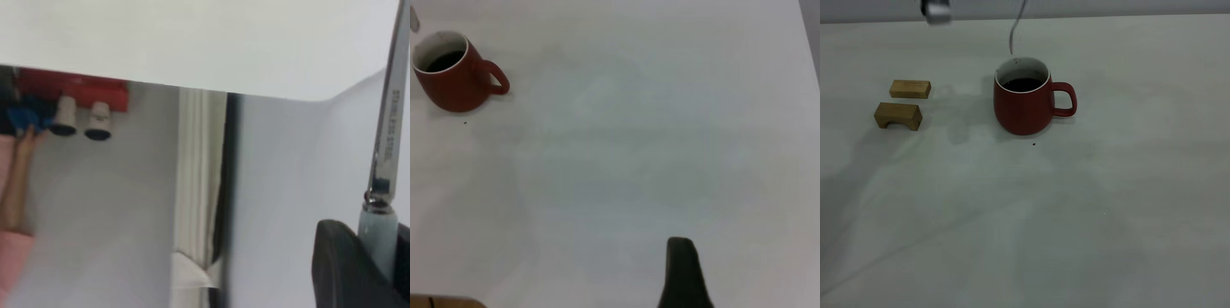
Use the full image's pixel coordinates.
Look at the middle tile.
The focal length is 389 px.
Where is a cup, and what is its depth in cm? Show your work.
Location: (449, 74)
Endpoints: (422, 87), (481, 57)
Span in the image = √((481 − 422)² + (87 − 57)²) = 66 px
Real span ≈ 8.8 cm
Distance from the camera = focal length × real span ÷ span in the image = 389 × 8.8 ÷ 66 = 51.9 cm
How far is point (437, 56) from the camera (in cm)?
56.2
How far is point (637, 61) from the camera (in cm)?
61.4
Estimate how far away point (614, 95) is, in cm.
58.3
